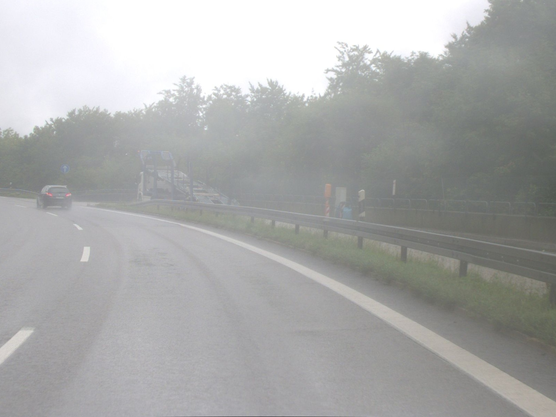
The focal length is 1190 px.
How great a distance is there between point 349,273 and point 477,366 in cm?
1079

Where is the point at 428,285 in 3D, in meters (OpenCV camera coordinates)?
(2.05, 1.03, 16.20)

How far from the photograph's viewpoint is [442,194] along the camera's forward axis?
189 ft

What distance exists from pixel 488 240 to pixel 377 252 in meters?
15.4

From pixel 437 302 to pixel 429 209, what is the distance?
1246 inches

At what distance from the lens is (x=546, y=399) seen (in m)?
8.61

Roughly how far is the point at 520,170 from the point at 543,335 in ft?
126

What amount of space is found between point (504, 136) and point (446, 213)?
8179 mm

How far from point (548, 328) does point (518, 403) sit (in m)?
2.98

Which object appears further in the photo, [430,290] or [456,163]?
[456,163]

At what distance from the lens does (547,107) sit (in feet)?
160

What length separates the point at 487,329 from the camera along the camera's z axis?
12.9 metres

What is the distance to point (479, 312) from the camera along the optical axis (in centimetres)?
1356

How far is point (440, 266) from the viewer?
63.4 feet

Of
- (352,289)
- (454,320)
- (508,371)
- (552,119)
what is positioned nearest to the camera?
(508,371)

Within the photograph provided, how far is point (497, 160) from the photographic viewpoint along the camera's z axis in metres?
56.1

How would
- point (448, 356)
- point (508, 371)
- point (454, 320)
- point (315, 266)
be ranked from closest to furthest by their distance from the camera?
point (508, 371) < point (448, 356) < point (454, 320) < point (315, 266)

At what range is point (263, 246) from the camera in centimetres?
3046

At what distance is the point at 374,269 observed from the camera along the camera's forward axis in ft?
66.9

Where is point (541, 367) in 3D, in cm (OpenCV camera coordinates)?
(224, 135, 1018)

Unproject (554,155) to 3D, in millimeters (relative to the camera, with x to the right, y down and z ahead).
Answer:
(11444, -2188, 49469)

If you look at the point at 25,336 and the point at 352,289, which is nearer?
the point at 25,336

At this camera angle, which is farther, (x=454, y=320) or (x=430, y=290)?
(x=430, y=290)
